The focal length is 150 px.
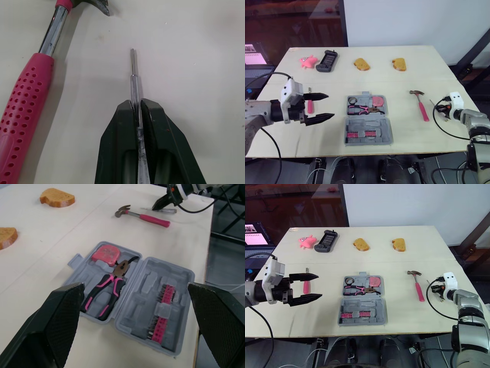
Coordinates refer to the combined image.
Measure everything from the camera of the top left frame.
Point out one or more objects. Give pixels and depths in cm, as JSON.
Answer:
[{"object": "thin metal shaft", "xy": [132, 65], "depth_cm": 11.5}]

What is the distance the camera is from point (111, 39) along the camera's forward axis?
0.121 meters

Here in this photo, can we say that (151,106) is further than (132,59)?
No

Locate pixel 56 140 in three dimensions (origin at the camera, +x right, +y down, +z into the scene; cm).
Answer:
(-4.6, 3.3, 10.2)

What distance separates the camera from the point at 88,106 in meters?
0.107

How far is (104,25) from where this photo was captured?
0.407 feet

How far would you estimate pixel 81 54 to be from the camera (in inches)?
4.64

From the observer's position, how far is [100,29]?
12.3 cm

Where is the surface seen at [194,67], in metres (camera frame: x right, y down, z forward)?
(0.054, -0.019, 0.114)

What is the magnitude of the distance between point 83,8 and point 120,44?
0.155ft

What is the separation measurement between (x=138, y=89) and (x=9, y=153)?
92mm

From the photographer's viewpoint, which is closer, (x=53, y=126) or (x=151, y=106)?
(x=151, y=106)

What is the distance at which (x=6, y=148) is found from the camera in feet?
0.298

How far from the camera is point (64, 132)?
0.103 meters

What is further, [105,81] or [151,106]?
[105,81]

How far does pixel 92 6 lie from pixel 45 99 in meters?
0.087

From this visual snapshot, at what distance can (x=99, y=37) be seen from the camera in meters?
0.121
